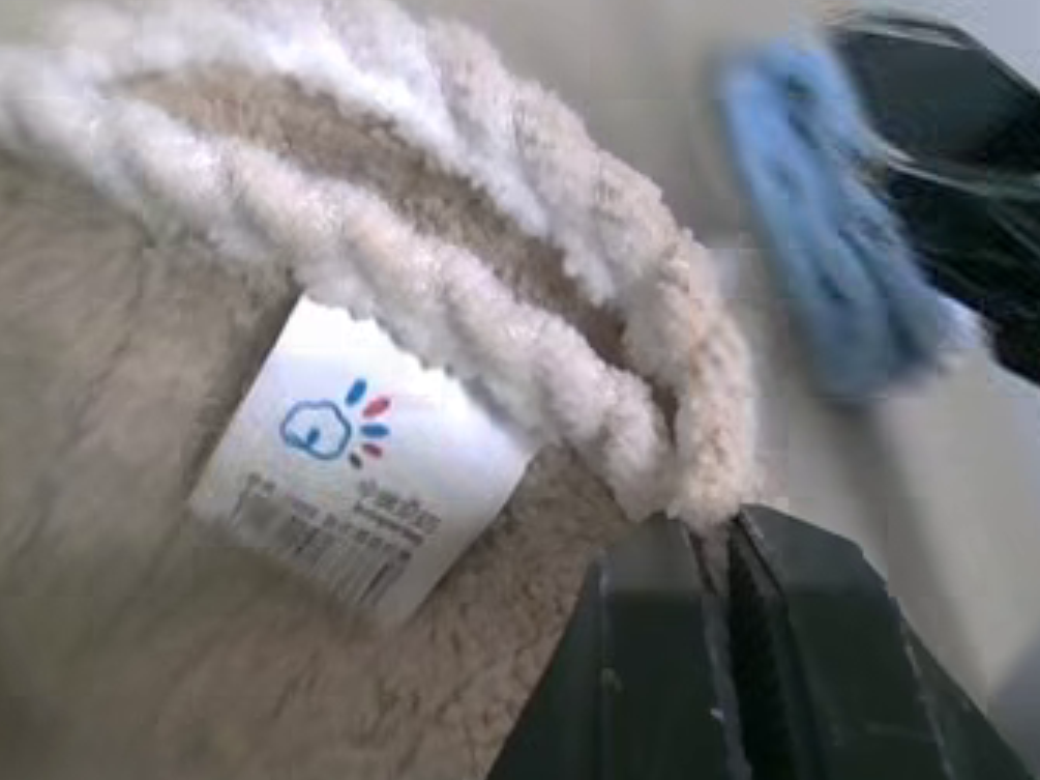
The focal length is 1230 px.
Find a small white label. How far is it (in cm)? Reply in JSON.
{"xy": [358, 458], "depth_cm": 11.9}
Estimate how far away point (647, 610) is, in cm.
7.9
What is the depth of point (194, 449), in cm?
12.6
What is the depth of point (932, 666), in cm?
7.5
